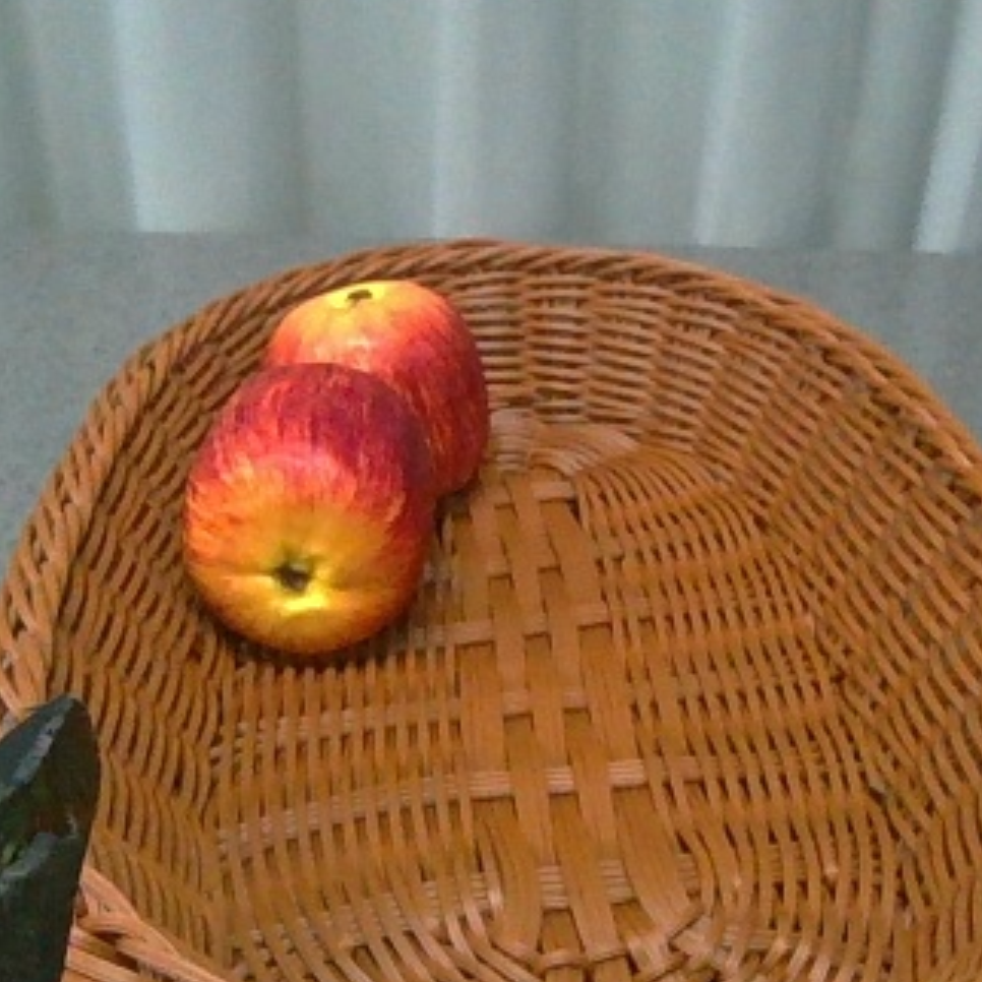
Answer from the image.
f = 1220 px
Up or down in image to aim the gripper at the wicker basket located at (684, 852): Down
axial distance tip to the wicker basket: 112 mm
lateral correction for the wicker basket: Right
